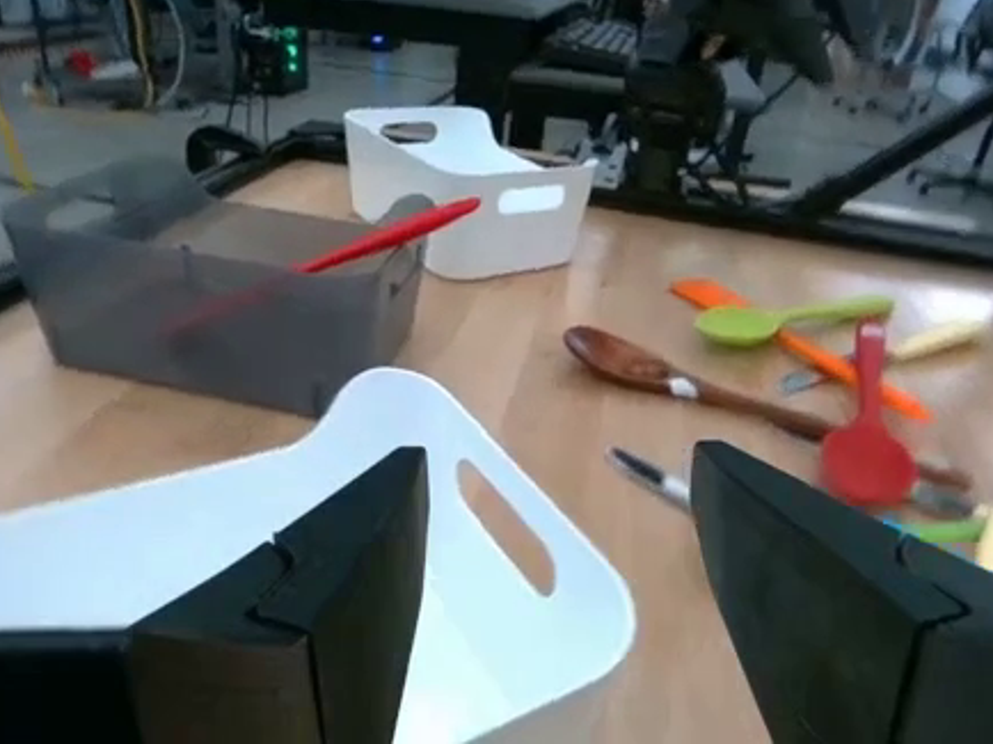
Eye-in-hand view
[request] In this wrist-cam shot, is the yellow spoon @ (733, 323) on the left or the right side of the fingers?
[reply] Right
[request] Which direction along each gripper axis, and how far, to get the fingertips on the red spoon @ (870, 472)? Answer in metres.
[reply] Right 0.17 m, down 0.12 m, forward 0.21 m
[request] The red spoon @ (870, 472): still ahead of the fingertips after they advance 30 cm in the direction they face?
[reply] No
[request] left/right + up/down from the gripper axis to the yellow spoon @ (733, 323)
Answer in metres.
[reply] Right 0.15 m, down 0.10 m
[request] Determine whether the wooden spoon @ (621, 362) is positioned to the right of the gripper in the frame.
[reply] Yes
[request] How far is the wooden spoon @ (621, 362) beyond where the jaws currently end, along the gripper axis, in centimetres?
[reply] 30 cm
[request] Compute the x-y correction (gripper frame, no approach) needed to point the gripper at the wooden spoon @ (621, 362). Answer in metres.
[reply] Right 0.07 m, down 0.10 m
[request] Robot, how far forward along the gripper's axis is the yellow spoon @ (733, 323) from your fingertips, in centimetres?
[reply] 36 cm
